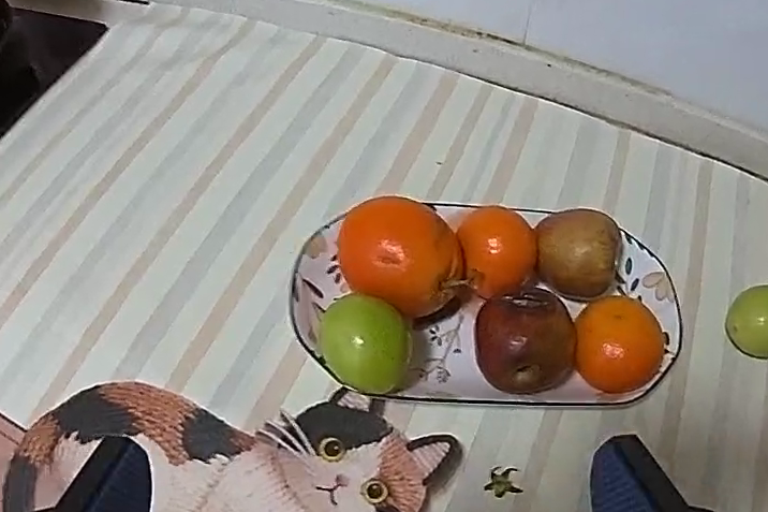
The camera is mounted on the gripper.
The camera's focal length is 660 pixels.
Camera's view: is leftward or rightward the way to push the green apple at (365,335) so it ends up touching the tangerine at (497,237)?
Rightward

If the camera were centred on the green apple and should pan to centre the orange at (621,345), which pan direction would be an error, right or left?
Left

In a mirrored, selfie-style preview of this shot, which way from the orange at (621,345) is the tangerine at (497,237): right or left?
Right

